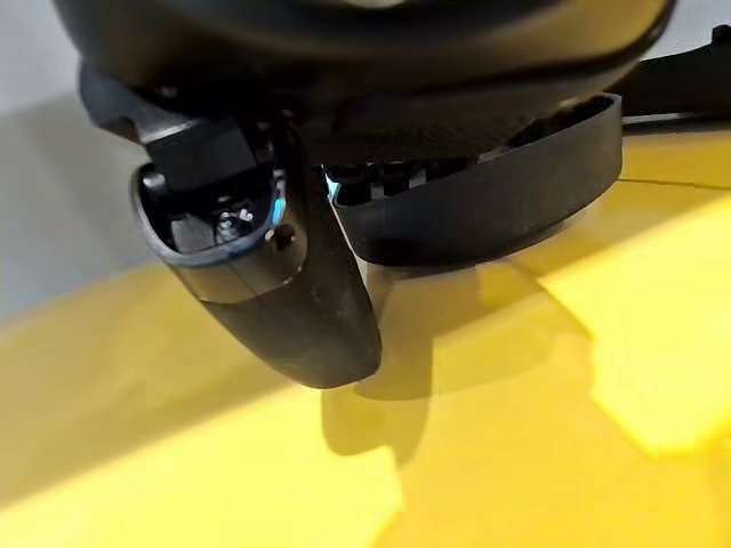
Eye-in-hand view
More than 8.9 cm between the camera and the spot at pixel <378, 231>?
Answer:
yes
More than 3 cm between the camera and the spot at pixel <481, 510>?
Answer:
yes
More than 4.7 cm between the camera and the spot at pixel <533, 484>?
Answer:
yes
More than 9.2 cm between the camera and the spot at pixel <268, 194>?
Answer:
no
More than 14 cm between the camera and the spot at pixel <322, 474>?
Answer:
no
